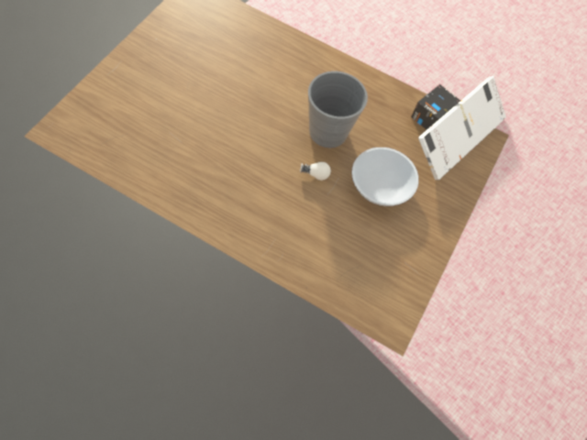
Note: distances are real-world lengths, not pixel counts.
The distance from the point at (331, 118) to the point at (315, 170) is 7.8 cm.
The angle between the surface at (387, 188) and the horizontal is 0 degrees.
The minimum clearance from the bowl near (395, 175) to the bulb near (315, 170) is 3.2 cm.
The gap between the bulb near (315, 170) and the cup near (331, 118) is 3.5 cm.
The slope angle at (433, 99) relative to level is 0 degrees.
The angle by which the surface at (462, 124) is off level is 44 degrees.
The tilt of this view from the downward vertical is 27 degrees.
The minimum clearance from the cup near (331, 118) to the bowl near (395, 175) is 3.6 cm.
